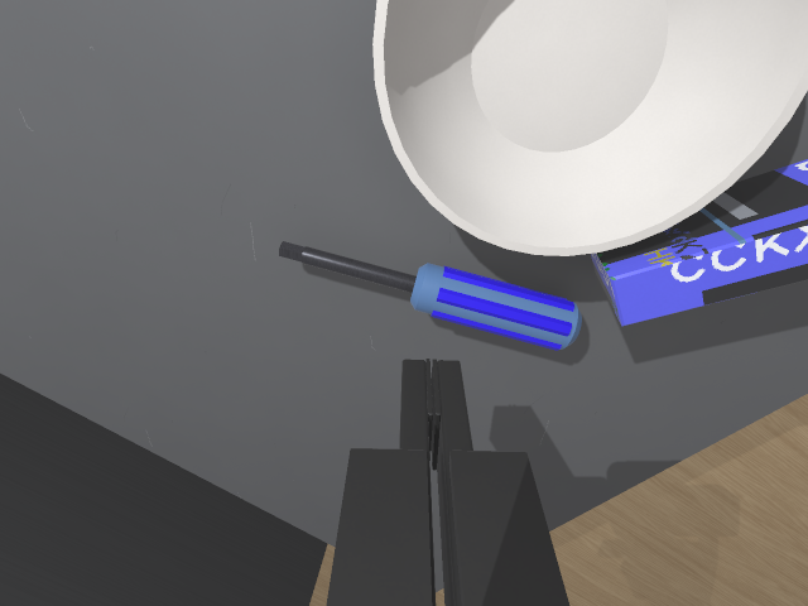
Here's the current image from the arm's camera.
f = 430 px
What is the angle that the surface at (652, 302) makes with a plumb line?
approx. 90°

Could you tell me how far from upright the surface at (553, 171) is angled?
approx. 54°

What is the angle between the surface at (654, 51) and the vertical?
approx. 90°

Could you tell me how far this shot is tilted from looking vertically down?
approx. 33°

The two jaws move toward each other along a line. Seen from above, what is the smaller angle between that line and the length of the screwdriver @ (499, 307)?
approx. 12°

